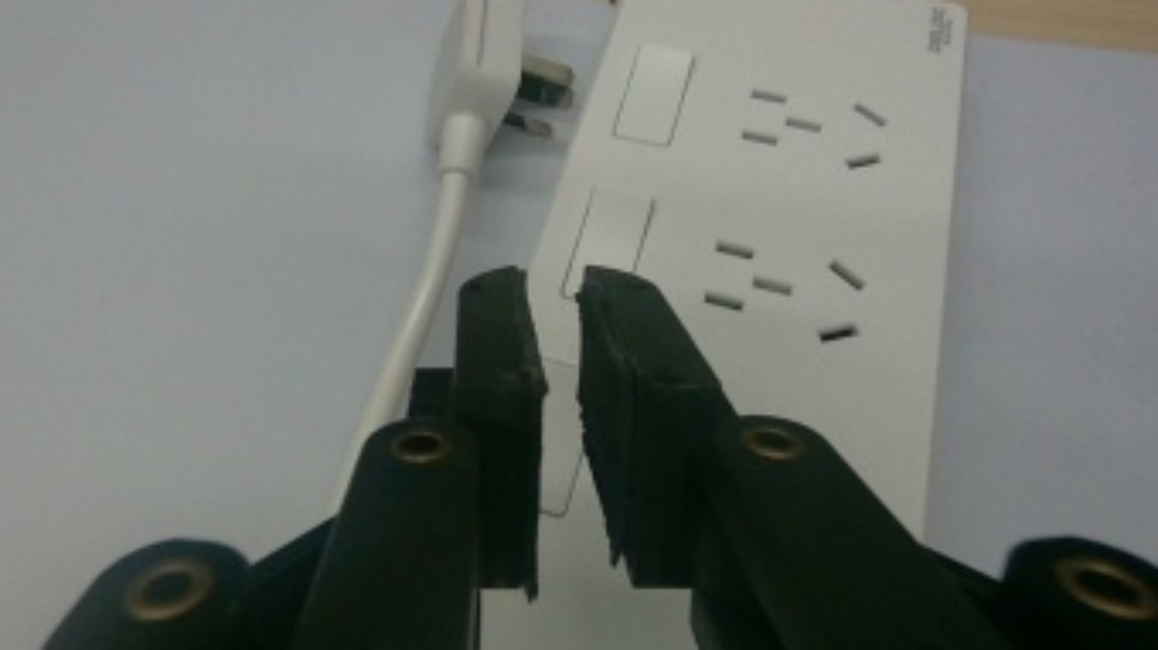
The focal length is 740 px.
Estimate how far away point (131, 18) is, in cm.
25.1
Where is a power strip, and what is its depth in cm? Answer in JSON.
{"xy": [754, 188], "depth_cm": 16.8}
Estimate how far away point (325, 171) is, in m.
0.21
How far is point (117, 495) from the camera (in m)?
0.17
